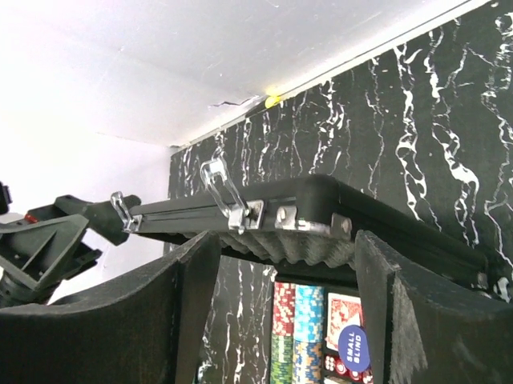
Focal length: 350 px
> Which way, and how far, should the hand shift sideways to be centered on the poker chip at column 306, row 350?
1.2 centimetres right.
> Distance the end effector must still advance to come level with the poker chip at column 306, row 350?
4.3 centimetres.
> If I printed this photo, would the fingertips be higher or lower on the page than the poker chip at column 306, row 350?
Higher.
